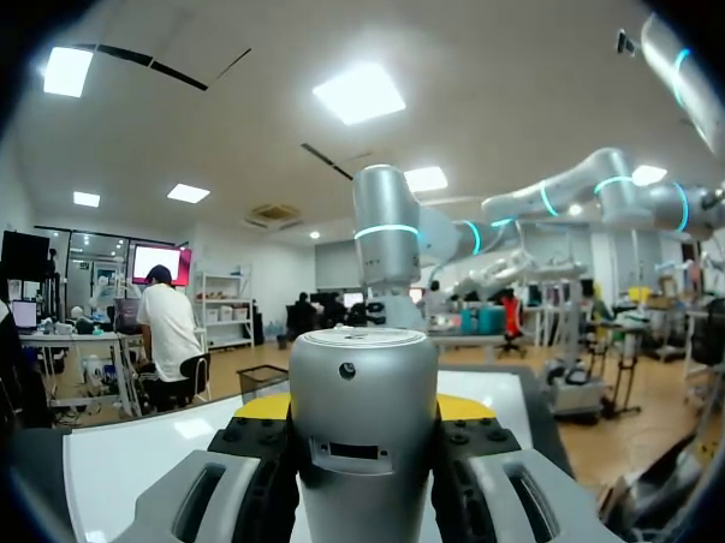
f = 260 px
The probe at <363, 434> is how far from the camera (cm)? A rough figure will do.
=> about 6 centimetres
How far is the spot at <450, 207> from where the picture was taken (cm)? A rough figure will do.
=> about 411 centimetres
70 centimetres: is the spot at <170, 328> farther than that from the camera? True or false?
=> true
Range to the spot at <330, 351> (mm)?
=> about 71 millimetres
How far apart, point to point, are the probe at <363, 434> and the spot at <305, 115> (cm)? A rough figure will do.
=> about 251 centimetres
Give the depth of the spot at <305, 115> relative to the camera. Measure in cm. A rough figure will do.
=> about 201 centimetres
